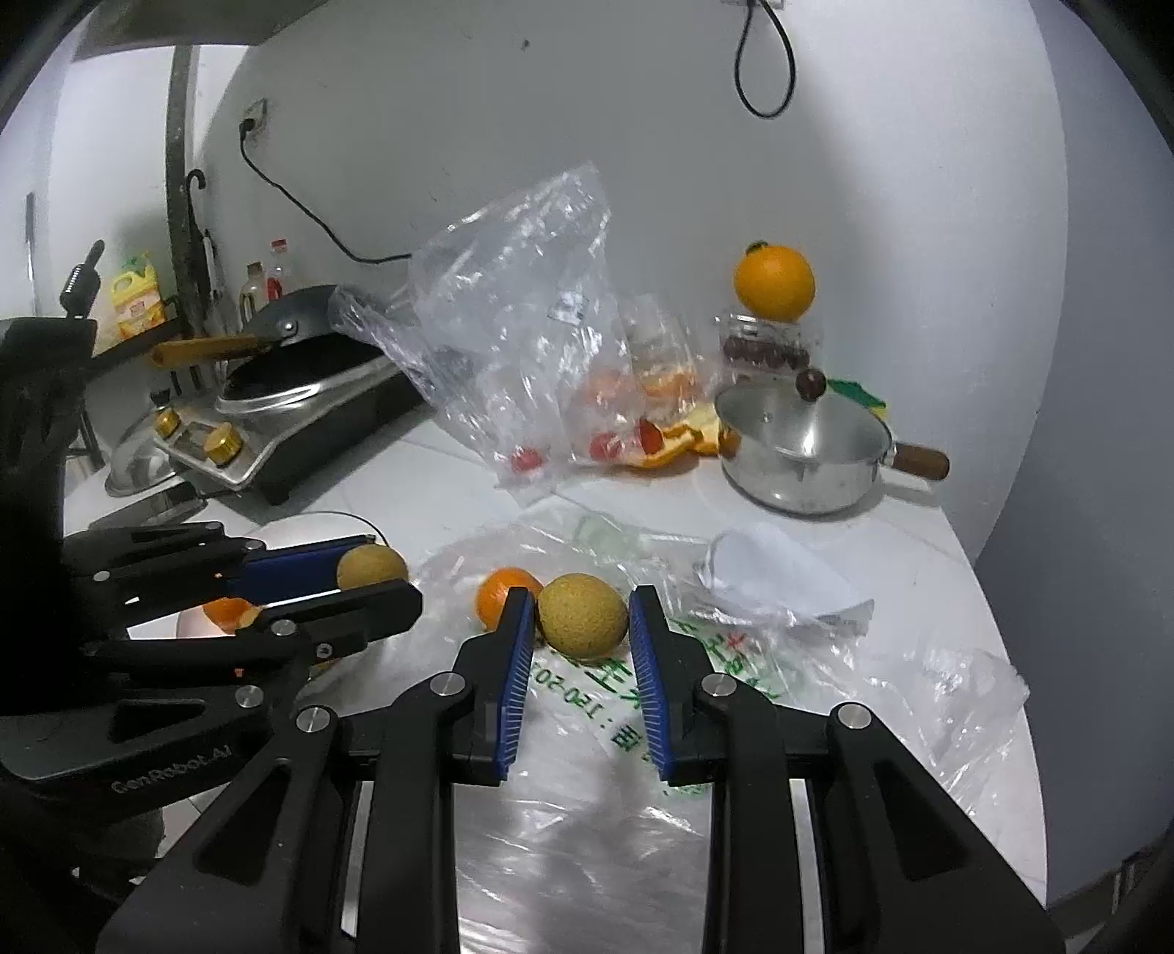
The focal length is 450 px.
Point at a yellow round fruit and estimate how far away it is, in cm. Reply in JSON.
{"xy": [580, 610], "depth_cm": 11.3}
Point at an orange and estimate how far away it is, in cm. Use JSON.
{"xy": [772, 276], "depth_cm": 42.3}
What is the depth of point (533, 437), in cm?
39.3
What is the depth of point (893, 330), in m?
0.500
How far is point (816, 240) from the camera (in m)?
0.480
